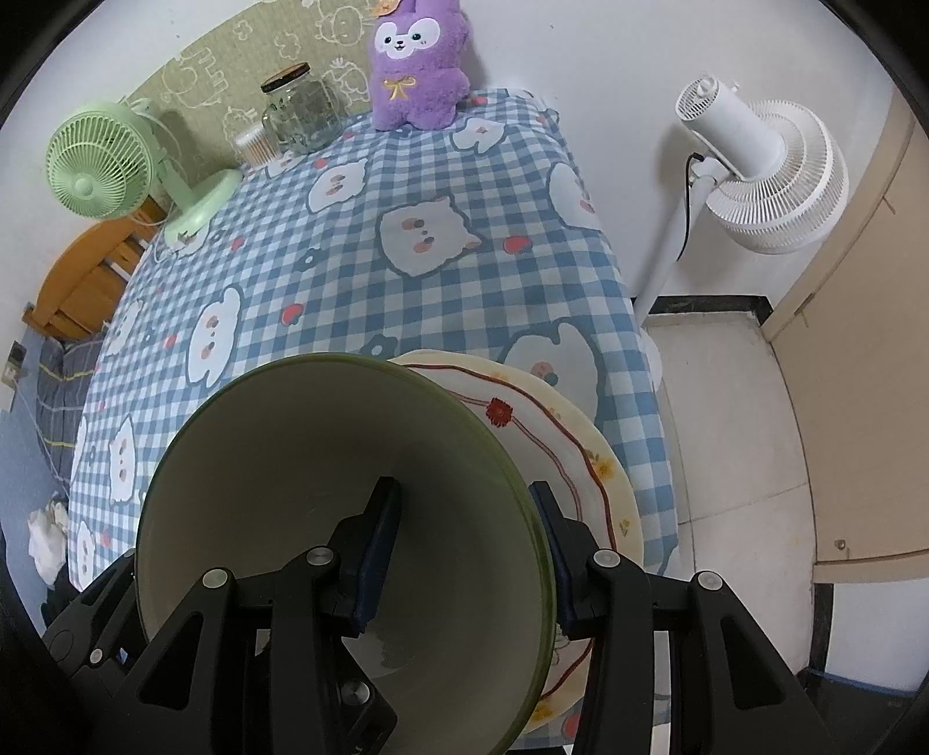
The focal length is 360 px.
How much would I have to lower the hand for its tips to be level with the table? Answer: 7.1 centimetres
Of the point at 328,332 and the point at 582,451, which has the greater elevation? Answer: the point at 582,451
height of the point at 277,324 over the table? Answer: 0.0 centimetres
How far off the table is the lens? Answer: 20.3 centimetres
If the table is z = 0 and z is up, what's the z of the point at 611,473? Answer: 4.8 centimetres
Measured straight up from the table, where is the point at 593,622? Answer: 12.6 centimetres
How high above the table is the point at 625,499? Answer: 4.6 centimetres
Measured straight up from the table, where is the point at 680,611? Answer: 12.2 centimetres
